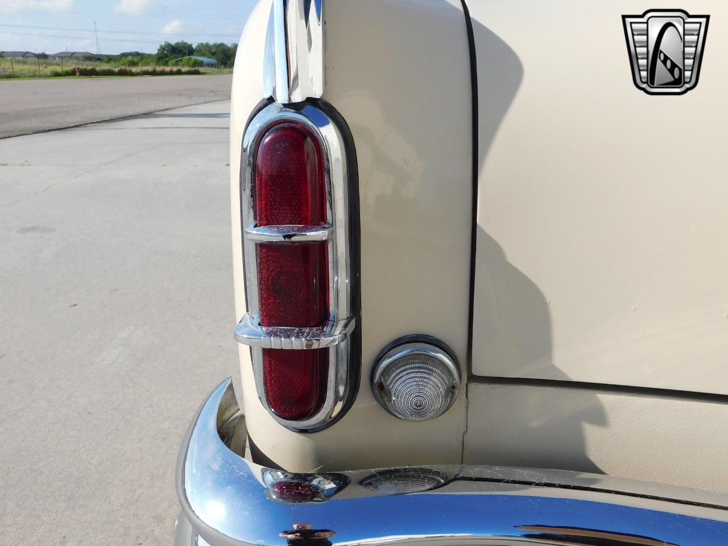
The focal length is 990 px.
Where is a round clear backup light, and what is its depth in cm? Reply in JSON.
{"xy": [416, 380], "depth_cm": 88.9}
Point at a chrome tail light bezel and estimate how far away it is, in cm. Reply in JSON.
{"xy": [296, 235], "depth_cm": 83.2}
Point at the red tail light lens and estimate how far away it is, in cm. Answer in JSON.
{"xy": [293, 265], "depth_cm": 85.6}
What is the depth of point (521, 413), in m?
0.911
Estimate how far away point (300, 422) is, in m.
0.911
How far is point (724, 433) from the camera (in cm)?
88.1
